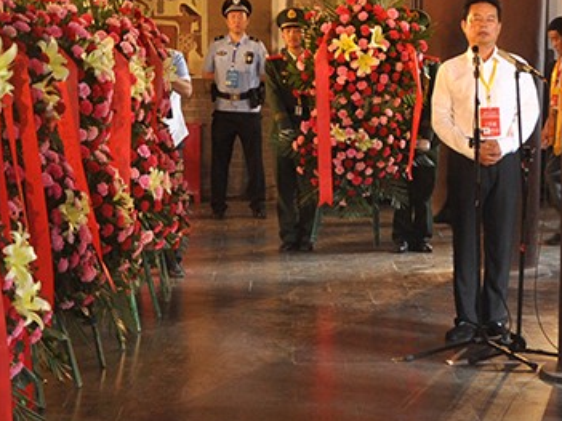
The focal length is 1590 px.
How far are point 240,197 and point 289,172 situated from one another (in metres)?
3.12

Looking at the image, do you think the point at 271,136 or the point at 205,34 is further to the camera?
the point at 205,34

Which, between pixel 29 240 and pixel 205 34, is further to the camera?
pixel 205 34

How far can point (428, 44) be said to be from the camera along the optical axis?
11.4 metres

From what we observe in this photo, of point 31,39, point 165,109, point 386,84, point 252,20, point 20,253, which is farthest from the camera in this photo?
point 252,20

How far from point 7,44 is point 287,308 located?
10.3ft

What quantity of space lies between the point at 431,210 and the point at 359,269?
153 centimetres

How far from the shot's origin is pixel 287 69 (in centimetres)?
1092

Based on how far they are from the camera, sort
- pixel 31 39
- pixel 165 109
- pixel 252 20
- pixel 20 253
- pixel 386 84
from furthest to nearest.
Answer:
pixel 252 20
pixel 386 84
pixel 165 109
pixel 31 39
pixel 20 253

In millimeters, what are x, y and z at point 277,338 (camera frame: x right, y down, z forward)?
(-15, 625, 7765)

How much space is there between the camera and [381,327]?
8.08 meters

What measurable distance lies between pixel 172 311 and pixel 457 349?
1831 mm

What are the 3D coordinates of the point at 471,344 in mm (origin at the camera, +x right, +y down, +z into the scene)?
(884, 624, 7345)

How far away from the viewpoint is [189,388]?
21.9 ft

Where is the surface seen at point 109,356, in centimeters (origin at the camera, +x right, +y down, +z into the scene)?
(-79, 67, 735)

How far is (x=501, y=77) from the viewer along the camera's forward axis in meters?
7.49

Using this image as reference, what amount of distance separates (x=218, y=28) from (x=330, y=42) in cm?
482

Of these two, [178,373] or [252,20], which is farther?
[252,20]

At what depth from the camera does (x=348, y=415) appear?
615 centimetres

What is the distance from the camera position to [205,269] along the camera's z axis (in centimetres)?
1007

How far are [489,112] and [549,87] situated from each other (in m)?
5.40

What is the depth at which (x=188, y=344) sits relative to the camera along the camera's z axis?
24.9ft

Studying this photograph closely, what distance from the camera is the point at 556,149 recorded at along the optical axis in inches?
473
